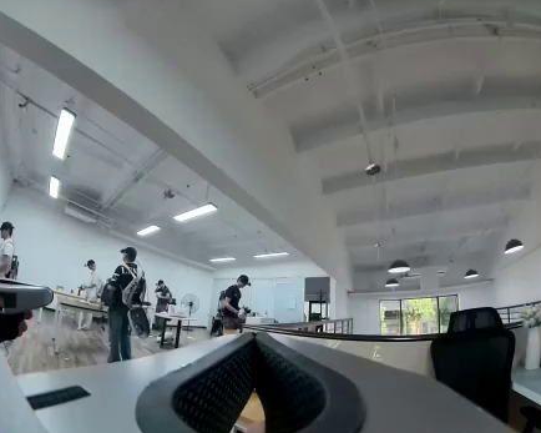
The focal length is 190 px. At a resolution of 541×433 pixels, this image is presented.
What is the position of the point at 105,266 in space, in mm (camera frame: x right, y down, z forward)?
(-4993, 1363, 4389)

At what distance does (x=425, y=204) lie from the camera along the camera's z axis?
13.539 ft

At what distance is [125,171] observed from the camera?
3.33 m

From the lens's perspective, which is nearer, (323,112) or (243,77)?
(243,77)

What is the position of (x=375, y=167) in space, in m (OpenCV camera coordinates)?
(1.309, -0.629, 2.218)

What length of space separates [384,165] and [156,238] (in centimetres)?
689.3

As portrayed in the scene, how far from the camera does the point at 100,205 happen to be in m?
4.23

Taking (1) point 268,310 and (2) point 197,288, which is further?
(2) point 197,288

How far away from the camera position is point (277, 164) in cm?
234.9

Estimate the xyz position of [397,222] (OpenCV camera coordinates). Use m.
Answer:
(3.454, 0.089, 4.695)

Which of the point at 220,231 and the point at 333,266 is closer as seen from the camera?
the point at 333,266

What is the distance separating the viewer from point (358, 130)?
2.54 metres

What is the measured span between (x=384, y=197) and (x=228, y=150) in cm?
395.7

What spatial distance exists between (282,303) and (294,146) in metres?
4.56

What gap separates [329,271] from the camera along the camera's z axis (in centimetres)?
423.1

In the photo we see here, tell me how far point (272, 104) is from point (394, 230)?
4.57 m

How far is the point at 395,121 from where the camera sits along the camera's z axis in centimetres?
228.9

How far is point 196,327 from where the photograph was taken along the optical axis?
18.024 feet

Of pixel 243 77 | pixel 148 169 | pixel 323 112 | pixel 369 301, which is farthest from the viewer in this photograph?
pixel 369 301

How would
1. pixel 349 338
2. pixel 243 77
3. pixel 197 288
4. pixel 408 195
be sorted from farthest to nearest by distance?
pixel 197 288, pixel 408 195, pixel 243 77, pixel 349 338

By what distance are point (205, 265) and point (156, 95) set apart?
6380mm

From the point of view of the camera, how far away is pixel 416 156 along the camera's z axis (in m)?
3.02

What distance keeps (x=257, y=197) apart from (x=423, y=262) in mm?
6218
